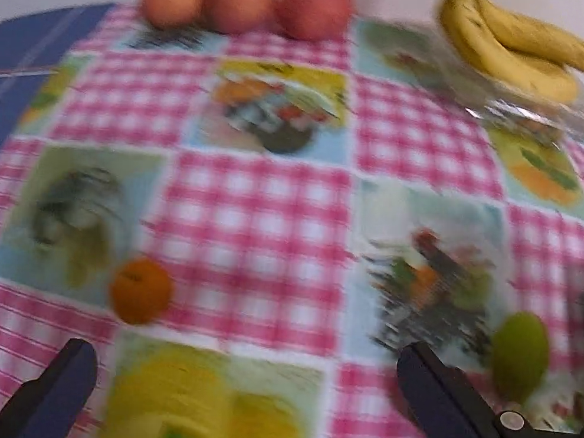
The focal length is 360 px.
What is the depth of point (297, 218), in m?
0.22
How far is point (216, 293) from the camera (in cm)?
20.3
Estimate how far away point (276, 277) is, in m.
0.21
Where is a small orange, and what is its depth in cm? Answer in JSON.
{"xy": [141, 290], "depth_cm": 17.6}
